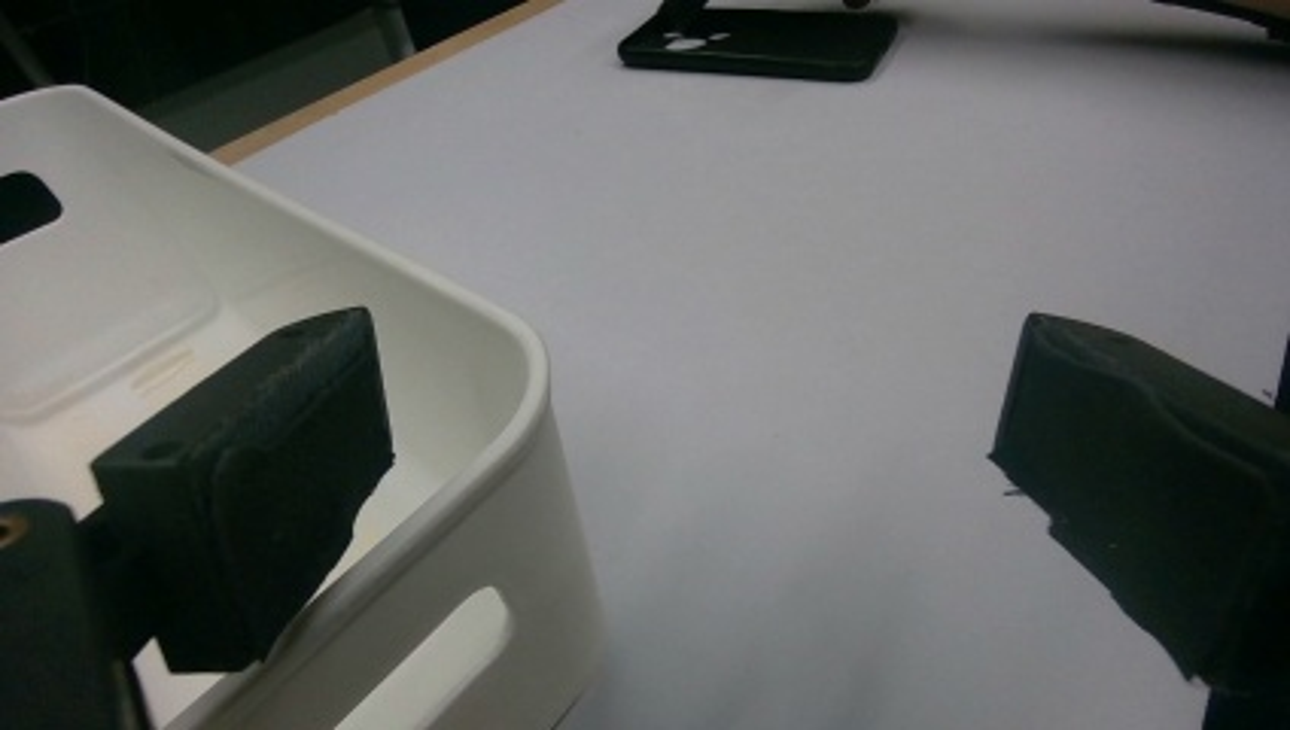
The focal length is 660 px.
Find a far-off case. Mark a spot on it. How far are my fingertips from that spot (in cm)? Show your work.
Where the fingertips would meet: pixel (703, 377), depth ≈ 11.2 cm
Far-off case: pixel (762, 47), depth ≈ 41.0 cm
Ahead = object depth - fingertip depth = 41.0 - 11.2 = 29.8 cm
Right of the fingertips ≈ 6.3 cm
Down from the fingertips ≈ -20.0 cm
Distance = sqrt(ahead^2 + right^2 + down^2) = sqrt(29.8^2 + 6.3^2 + (-20.0)^2) = 36.4 cm
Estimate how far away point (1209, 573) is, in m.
0.06
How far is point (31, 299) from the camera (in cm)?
26.1
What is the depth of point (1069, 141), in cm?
30.2
